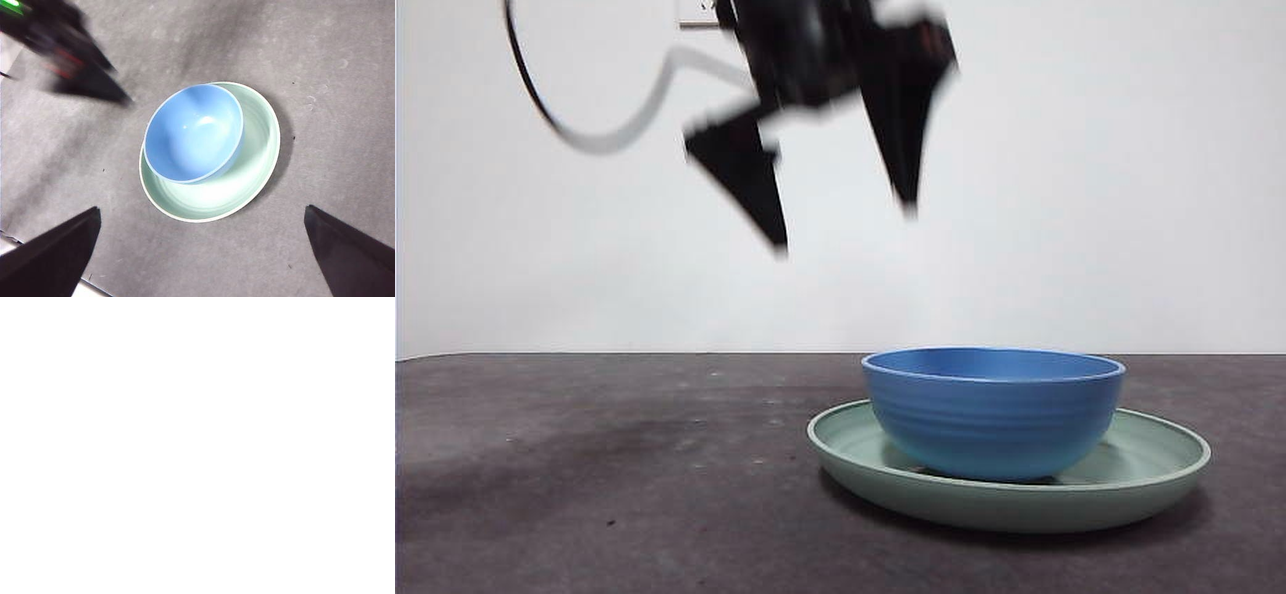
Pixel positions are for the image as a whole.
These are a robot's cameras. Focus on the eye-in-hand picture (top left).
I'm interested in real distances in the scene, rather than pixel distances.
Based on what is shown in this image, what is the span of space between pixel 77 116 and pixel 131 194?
22.7cm

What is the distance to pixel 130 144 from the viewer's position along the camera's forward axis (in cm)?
45.6

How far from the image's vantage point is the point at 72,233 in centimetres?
10.0

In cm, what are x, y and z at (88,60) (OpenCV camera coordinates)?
(-10.9, -8.2, 26.5)

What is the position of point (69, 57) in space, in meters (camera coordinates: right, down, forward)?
(-0.124, -0.084, 0.261)

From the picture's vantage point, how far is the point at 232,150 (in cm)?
30.9

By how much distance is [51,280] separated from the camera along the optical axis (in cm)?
9.0

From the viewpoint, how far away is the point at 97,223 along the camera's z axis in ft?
0.40

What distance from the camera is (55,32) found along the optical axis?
25.5cm

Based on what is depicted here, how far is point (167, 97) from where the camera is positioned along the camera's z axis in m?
0.47

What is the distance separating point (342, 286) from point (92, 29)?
71.5 centimetres

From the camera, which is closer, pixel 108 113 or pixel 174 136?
pixel 174 136

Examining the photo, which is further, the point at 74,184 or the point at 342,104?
the point at 74,184

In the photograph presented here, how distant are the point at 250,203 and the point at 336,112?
15.1 centimetres

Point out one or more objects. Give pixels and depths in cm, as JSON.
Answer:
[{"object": "plate", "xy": [259, 139], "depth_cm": 36.6}, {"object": "bowl", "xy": [192, 132], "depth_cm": 40.8}]

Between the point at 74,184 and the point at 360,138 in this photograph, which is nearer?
the point at 360,138

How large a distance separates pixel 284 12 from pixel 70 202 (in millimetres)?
457

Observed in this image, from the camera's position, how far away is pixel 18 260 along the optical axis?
7.9 centimetres
